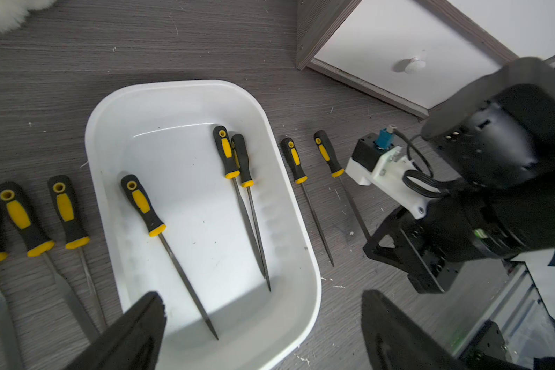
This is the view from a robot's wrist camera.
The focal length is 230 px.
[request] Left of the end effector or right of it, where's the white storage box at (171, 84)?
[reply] left
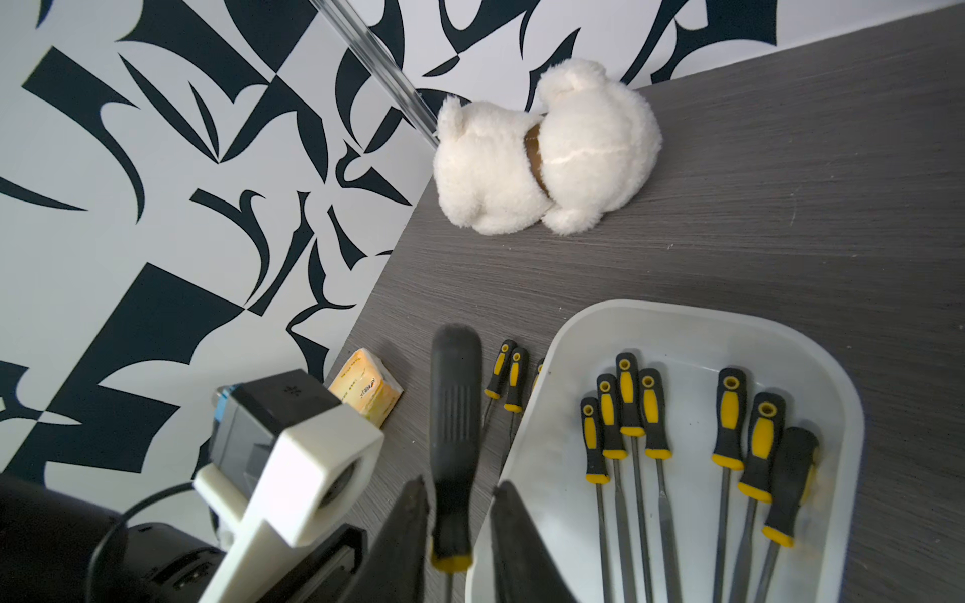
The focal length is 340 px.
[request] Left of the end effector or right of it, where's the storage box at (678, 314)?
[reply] right
